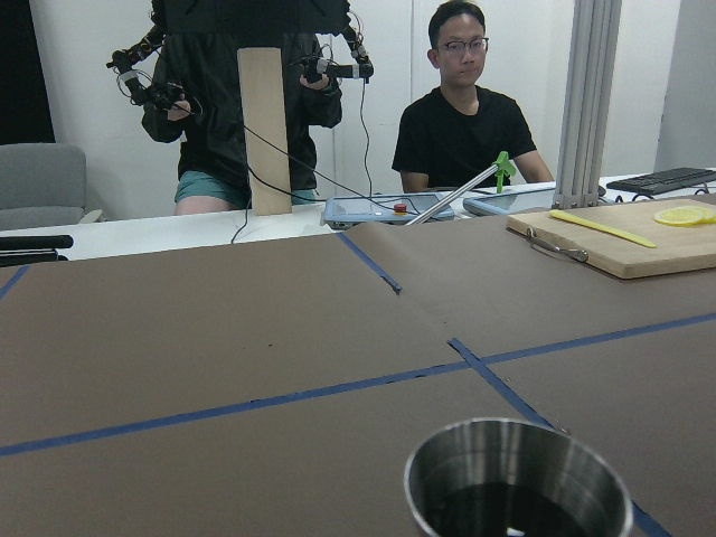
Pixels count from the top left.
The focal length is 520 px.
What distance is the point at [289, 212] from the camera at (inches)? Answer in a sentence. Along the camera's viewing axis, the point at [289, 212] is 52.8 inches out.
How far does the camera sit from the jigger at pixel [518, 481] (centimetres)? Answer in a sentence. The jigger at pixel [518, 481] is at a depth of 18.2 centimetres.
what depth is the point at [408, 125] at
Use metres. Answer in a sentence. From the lens, the point at [408, 125] is about 1.786 metres away.
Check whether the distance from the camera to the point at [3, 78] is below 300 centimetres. yes
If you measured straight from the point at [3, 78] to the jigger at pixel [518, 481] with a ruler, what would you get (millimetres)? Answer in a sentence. The distance from the point at [3, 78] to the jigger at pixel [518, 481] is 2466 millimetres.
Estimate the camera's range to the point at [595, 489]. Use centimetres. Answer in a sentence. The depth of the point at [595, 489] is 16.0 centimetres.
